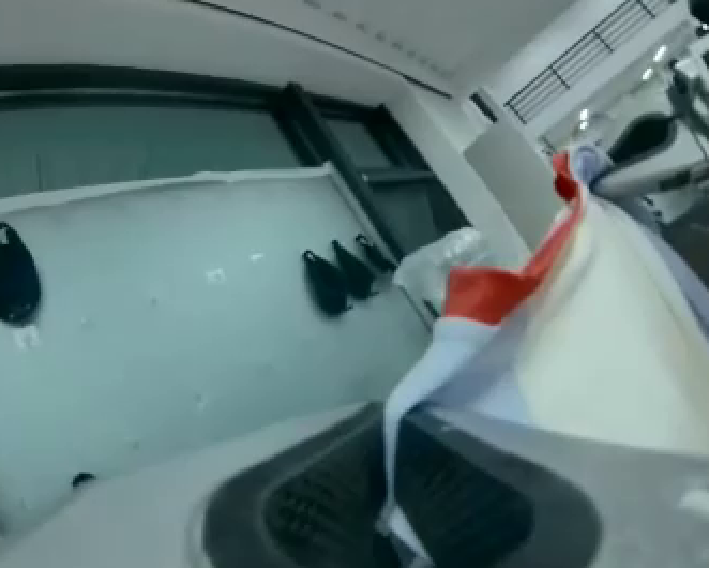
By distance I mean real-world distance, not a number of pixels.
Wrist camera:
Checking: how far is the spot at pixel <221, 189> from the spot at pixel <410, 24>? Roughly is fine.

2.0 meters

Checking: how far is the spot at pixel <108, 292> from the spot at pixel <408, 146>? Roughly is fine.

2.1 meters

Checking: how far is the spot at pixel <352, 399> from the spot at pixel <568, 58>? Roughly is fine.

7.9 meters

